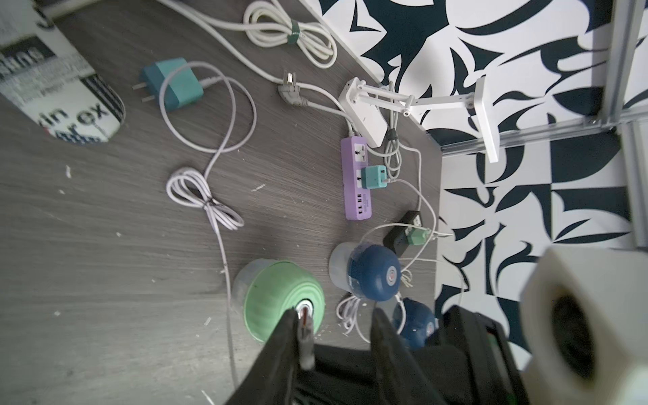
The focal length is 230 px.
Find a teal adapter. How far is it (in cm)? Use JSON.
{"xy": [374, 173], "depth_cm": 43.1}
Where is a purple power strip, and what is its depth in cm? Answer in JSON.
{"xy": [354, 144], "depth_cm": 45.0}
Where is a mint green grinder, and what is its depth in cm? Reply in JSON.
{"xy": [273, 286], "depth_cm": 24.1}
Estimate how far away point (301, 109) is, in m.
0.401
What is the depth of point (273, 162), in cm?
35.8
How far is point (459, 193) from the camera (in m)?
0.834
